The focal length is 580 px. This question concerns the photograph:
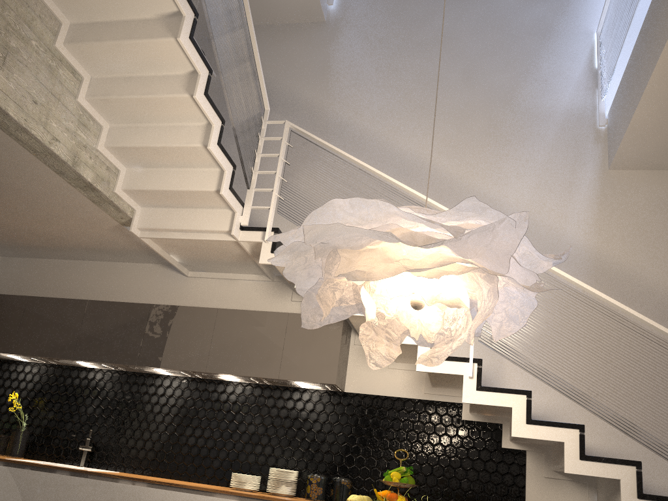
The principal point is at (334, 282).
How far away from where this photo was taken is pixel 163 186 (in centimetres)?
410

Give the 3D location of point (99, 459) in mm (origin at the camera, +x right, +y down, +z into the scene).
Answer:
(-1955, 1478, 4814)

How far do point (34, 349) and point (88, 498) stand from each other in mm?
1488

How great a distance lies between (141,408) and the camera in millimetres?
4894

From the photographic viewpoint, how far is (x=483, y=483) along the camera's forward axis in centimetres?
416

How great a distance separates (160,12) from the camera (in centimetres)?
340

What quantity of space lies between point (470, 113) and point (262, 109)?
6.44 feet

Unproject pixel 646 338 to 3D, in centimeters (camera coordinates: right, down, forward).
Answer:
(183, 33, 339)

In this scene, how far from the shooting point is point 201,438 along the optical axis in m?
4.69

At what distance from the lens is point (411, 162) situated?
5189 mm

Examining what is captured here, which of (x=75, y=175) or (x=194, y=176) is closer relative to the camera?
(x=75, y=175)

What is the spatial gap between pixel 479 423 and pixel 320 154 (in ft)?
7.61

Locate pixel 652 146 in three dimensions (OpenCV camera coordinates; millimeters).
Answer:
(2428, -1037, 4411)

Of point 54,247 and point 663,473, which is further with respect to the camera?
point 54,247

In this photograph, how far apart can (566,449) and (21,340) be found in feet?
14.3

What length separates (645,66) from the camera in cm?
385

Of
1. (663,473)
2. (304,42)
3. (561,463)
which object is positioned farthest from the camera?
(304,42)

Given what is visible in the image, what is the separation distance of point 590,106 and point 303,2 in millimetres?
2930

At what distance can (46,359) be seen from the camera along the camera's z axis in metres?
5.02

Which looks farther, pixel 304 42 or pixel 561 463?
pixel 304 42

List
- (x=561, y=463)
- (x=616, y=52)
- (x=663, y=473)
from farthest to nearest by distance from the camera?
(x=616, y=52) > (x=663, y=473) > (x=561, y=463)

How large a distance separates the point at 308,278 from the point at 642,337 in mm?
2248

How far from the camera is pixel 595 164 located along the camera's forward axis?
483 centimetres
